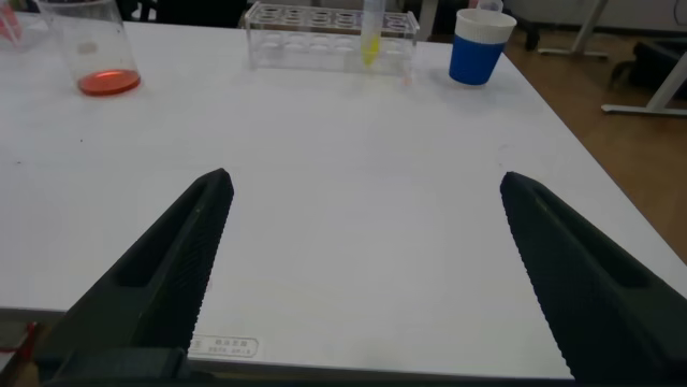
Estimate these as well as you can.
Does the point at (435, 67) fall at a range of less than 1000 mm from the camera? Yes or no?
yes
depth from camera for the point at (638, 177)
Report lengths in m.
1.580 m
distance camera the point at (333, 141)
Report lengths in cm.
38.8 cm
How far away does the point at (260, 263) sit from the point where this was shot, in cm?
26.5 cm
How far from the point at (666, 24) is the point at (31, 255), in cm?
462.6 cm
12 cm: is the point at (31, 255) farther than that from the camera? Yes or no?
yes
